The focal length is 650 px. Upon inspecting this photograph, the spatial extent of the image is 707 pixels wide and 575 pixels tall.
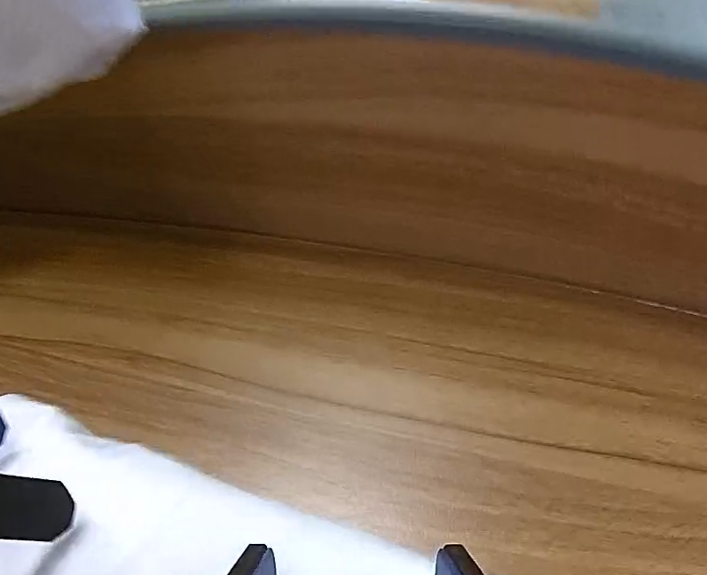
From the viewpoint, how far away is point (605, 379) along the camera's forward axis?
0.923 ft

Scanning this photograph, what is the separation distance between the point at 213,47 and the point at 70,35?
0.074 metres

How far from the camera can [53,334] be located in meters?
0.333

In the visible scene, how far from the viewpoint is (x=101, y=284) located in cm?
35.7

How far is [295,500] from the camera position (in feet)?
0.818

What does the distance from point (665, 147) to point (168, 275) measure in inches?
10.09

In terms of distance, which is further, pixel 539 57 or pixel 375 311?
pixel 375 311

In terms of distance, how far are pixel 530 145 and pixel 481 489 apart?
14.7 centimetres

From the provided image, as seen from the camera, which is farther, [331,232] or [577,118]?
[331,232]

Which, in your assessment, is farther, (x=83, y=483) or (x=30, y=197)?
(x=30, y=197)

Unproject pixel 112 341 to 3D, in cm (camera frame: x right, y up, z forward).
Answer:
(-12.2, -2.4, 32.5)

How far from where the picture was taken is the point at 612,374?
0.283 m

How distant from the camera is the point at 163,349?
0.317m

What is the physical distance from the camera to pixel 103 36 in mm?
301

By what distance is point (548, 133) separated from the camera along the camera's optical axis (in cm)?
27.3

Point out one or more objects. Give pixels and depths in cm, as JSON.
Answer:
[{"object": "wooden back panel", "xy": [462, 160], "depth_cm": 29.8}]

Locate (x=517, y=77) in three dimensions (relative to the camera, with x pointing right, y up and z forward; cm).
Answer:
(6.6, 8.8, 26.2)

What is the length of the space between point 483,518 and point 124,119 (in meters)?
0.273
